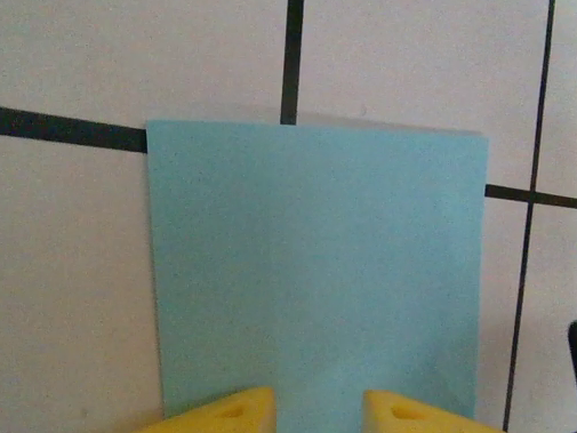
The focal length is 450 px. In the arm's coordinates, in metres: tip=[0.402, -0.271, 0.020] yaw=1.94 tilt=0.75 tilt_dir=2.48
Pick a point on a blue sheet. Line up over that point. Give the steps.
Blue sheet: pixel (317, 249)
Spot straight below the gripper: (292, 396)
Offset right in the picture ≈ 0.006 m
Offset up in the picture ≈ 0.033 m
Picture right, in the arm's axes = (cos(yaw), sin(yaw)) = (cos(1.94), sin(1.94)) = (-0.361, 0.933)
Picture up, in the arm's axes = (-sin(yaw), cos(yaw)) = (-0.933, -0.361)
Move = offset right × picture right + offset up × picture up = 0.006 × (-0.361, 0.933) + 0.033 × (-0.933, -0.361) = (-0.033, -0.006) m
Target = tip + move = (0.402, -0.271) + (-0.033, -0.006) = (0.369, -0.277) m
Distance to move = √((-0.033)² + (-0.006)²) = 0.034 m
Lined up already (within 0.02 m)? 0.034 ≥ 0.02, so no
